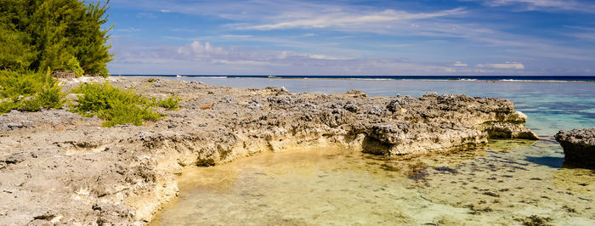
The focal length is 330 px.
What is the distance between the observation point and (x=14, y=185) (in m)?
3.95

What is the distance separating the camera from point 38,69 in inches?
527

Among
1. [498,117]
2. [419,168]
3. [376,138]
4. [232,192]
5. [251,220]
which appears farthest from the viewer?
[498,117]

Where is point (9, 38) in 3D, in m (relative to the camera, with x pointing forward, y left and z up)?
(12.48, 10.78, 2.79)

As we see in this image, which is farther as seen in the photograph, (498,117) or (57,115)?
(498,117)

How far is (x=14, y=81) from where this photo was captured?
9523mm

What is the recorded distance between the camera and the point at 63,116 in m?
7.51

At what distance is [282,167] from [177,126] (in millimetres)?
2576

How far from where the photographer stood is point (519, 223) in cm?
460

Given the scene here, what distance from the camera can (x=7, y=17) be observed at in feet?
42.2

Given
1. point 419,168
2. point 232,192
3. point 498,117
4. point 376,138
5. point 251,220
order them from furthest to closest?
point 498,117 → point 376,138 → point 419,168 → point 232,192 → point 251,220

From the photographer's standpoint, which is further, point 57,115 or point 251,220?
point 57,115

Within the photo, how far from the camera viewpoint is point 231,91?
47.8ft

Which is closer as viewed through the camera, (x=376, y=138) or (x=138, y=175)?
(x=138, y=175)

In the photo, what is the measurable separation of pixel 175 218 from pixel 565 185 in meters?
6.87

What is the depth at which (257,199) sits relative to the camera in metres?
5.35

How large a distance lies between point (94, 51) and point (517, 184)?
18618 millimetres

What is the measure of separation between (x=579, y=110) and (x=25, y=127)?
78.1ft

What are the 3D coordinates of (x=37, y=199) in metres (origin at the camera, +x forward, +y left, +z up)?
(3.78, 2.95, -0.98)

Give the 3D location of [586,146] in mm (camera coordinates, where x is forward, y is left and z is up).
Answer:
(7398, -6432, -746)

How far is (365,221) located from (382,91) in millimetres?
27759

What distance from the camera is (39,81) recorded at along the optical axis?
33.5 ft

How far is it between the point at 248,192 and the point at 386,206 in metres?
2.26
